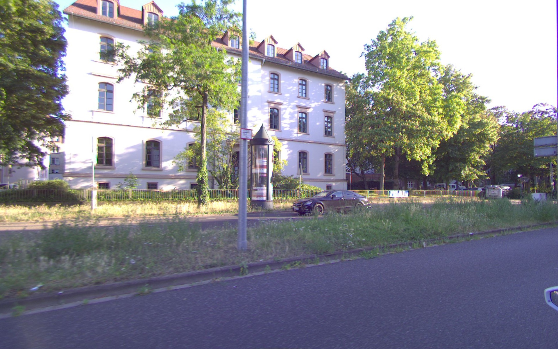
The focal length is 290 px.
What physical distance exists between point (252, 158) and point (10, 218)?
1188cm

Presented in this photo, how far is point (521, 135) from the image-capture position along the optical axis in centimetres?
3777

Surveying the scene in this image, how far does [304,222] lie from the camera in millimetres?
7567

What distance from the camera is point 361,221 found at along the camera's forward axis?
8.02m

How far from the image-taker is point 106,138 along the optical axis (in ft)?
90.9

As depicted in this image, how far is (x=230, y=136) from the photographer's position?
2389cm

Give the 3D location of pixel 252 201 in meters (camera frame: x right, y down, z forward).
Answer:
(-1.83, 1.53, 18.36)

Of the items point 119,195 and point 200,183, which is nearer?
point 200,183

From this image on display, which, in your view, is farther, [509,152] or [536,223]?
[509,152]

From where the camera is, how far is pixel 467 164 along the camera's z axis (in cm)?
3396

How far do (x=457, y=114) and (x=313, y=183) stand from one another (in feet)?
63.2

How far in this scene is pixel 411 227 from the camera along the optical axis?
731cm

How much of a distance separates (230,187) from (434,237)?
17330mm

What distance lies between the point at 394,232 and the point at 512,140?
4371 cm

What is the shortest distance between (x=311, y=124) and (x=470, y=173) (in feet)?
64.3

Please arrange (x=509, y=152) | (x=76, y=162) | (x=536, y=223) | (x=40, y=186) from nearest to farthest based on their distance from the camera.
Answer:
(x=536, y=223) < (x=40, y=186) < (x=76, y=162) < (x=509, y=152)

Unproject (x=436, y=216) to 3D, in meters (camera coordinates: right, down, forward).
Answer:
(4.84, 1.18, 8.88)

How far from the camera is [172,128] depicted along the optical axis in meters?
24.7

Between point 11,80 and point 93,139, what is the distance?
1041 cm

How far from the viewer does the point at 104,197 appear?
18675 millimetres

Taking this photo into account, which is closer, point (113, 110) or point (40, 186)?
point (40, 186)

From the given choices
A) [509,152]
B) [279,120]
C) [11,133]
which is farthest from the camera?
[509,152]

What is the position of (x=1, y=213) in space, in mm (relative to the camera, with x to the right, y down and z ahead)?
(-12333, 1539, 12610)
